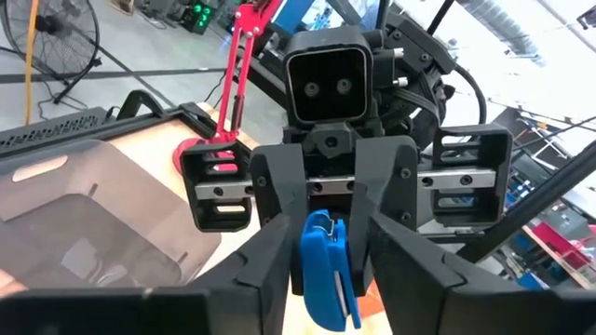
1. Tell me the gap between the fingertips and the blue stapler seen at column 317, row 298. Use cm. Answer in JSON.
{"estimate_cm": 2.6}
